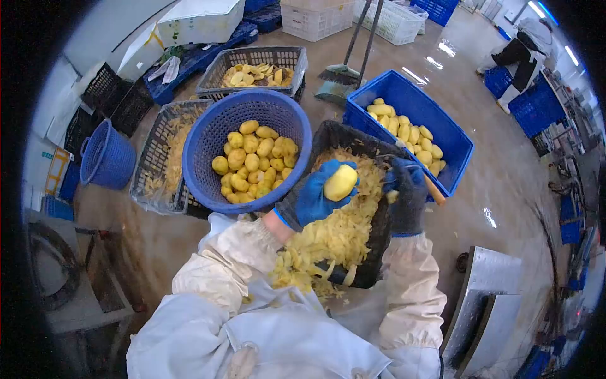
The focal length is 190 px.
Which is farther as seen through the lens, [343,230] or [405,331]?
[343,230]

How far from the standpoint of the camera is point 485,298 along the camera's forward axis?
0.656m

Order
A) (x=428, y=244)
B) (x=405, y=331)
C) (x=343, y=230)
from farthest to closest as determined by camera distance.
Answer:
(x=343, y=230)
(x=428, y=244)
(x=405, y=331)

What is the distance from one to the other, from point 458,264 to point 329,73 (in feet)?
4.295

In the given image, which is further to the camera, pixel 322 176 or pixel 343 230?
pixel 343 230

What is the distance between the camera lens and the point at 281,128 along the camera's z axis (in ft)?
2.577

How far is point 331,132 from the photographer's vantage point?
0.697m

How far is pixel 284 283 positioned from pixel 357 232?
357mm

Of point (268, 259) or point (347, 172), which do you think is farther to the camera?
point (347, 172)

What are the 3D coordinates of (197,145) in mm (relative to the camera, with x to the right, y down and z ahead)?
(-441, -209, 588)

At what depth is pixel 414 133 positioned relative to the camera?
3.140 ft

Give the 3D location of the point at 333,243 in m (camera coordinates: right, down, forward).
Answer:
(0.053, 0.145, 0.667)

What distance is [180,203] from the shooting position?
591mm

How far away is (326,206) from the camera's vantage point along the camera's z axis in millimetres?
380

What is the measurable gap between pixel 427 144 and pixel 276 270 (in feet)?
3.189

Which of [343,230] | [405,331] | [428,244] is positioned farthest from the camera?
[343,230]

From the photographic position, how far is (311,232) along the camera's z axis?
663 mm

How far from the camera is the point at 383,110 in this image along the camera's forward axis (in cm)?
95.4

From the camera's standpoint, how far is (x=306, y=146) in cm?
56.4

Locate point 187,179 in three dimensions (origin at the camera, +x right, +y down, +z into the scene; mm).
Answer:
(-416, -73, 515)

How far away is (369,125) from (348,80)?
1.390 feet

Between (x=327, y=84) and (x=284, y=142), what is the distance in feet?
1.794

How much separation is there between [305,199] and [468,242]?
1130mm
